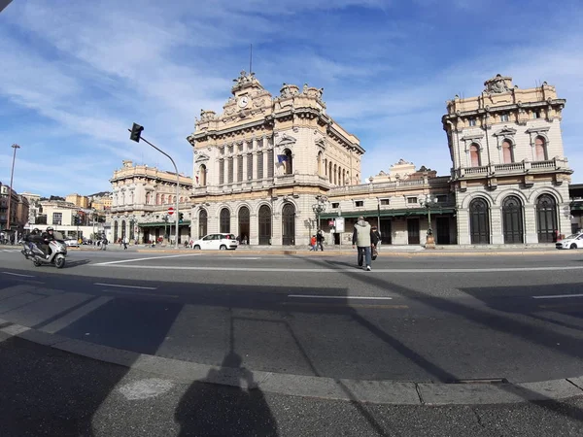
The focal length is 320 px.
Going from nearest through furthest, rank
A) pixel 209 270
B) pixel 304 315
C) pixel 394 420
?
pixel 394 420, pixel 304 315, pixel 209 270

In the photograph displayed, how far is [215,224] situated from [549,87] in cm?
4102

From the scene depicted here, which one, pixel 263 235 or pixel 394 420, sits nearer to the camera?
pixel 394 420

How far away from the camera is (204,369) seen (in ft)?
10.3

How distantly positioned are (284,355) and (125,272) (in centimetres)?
990

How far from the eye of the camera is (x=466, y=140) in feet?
114

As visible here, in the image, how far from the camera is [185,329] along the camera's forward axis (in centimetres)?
463

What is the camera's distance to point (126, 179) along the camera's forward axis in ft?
209

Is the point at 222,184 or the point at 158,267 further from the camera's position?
the point at 222,184

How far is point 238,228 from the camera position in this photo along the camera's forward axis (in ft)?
139

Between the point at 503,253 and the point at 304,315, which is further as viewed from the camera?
the point at 503,253

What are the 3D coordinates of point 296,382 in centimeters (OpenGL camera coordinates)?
(5, -146, -285)

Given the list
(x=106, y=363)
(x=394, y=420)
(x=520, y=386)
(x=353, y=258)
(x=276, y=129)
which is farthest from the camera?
(x=276, y=129)

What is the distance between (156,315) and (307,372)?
3.36m

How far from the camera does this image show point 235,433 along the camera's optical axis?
84.1 inches

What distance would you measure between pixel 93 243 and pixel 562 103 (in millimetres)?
75034

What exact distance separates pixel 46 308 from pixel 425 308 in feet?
23.2

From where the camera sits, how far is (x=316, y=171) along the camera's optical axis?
39406 millimetres

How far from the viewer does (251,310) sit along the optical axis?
564 cm

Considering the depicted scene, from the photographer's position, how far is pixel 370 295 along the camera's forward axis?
670 centimetres

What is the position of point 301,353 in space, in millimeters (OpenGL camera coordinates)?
(115, -1533, -3621)

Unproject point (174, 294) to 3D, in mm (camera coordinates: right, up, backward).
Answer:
(-2615, -1703, -7148)

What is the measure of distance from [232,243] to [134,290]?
2163 cm
